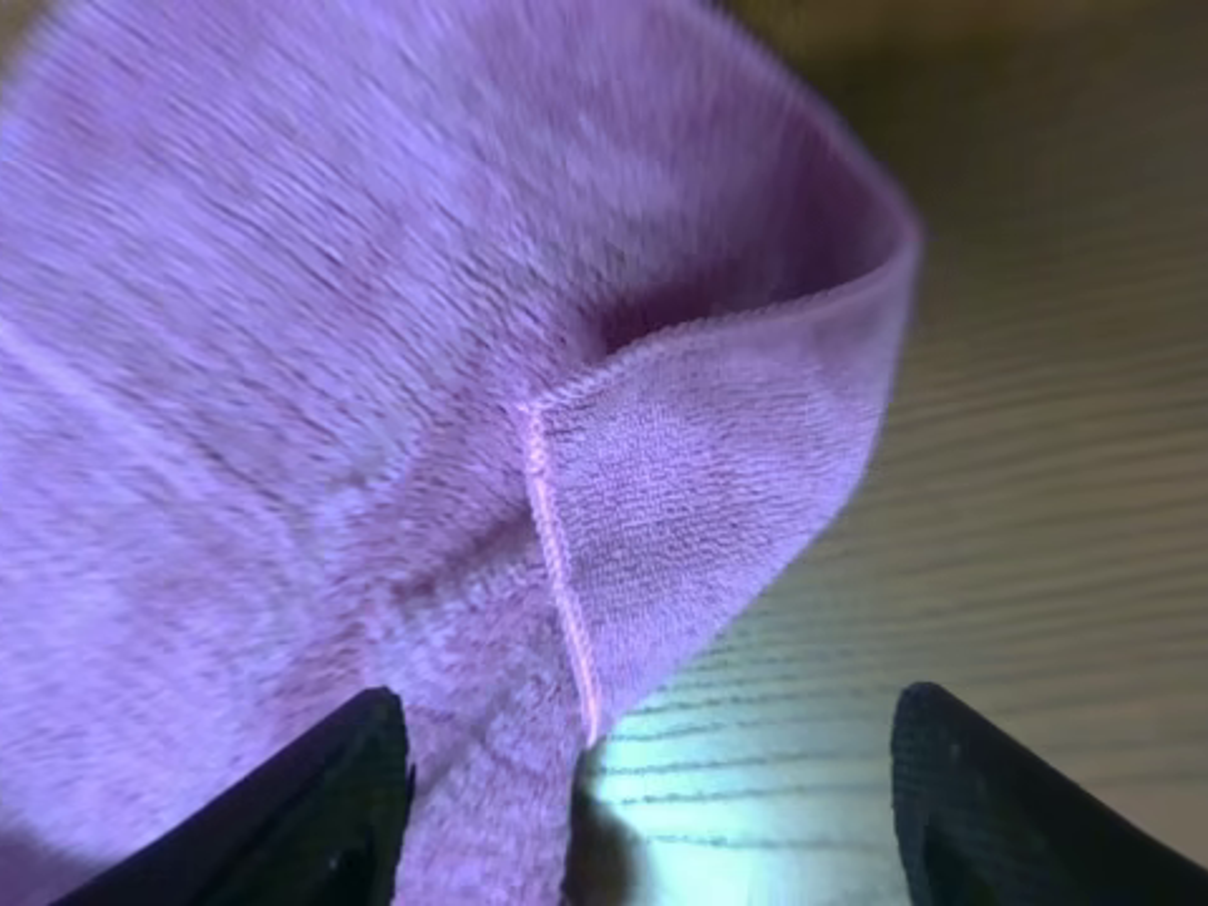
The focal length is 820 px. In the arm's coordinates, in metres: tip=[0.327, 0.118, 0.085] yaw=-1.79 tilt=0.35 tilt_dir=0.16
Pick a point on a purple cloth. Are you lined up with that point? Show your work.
Purple cloth: pixel (371, 378)
Going straight down, the gripper lands at: (689, 577)
Offset right in the image ≈ -0.077 m
Offset up in the image ≈ 0.040 m
Image right, in the arm's axes = (cos(yaw), sin(yaw)) = (cos(-1.79), sin(-1.79)) = (-0.217, -0.976)
Image up, in the arm's axes = (-sin(yaw), cos(yaw)) = (0.976, -0.217)
Move = offset right · image right + offset up · image up = -0.077 · (-0.217, -0.976) + 0.040 · (0.976, -0.217) = (0.056, 0.066) m
New position = tip + move = (0.327, 0.118) + (0.056, 0.066) = (0.383, 0.184) m
Distance to move = √(0.056² + 0.066²) = 0.087 m
Lined up (within 0.02 m)? 0.087 ≥ 0.02, so no
